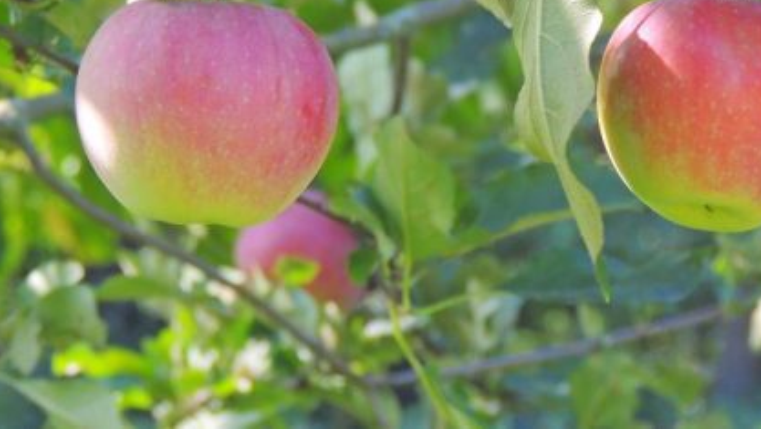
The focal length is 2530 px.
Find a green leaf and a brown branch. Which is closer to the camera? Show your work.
Green leaf: pixel (557, 77), depth ≈ 65.9 cm
Brown branch: pixel (181, 258), depth ≈ 96.7 cm
Comparison: 65.9 < 96.7
Closer: green leaf
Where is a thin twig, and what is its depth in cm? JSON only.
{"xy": [559, 347], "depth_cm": 113.9}
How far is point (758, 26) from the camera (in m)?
0.711
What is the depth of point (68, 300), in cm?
97.7
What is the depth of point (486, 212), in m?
0.978
